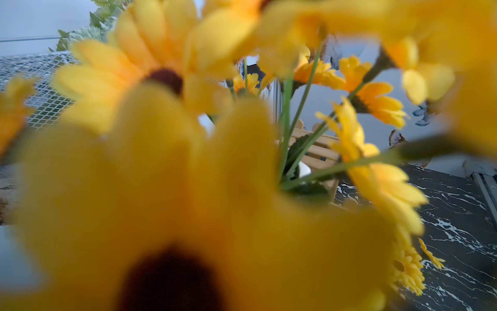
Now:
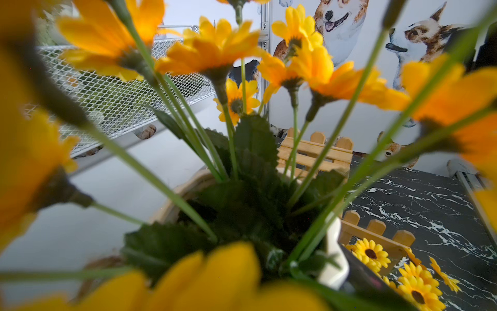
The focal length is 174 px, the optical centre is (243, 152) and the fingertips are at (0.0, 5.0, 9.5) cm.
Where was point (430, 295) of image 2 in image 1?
[410, 265]
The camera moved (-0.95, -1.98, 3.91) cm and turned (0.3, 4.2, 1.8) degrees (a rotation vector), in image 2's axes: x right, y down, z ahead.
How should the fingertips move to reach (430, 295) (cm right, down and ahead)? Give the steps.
In image 1: (410, 265)
Lens distortion: small
Without the rotation = (410, 265) rotated by (-0.3, -4.2, -1.8) degrees = (391, 254)
Shift in y = 254 - 295 = -41 px
Pixels from centre = 254 - 152 = 102 px
Depth = (focal length * move down - pixels from centre * move ahead) / shift = (174 * (-1.98) - 102 * 3.91) / (-41) = (-344.52 - 398.82) / (-41) = -743.34 / (-41) = 18.1 cm
Right of the camera: about 19.6 cm
Down from the camera: about 14.0 cm
From the fingertips = (right, down, depth) - fingertips = (19.6, 14.0, 18.1) - (0.0, 5.0, 9.5) = (19.6, 9.0, 8.6) cm
Between the fingers? no
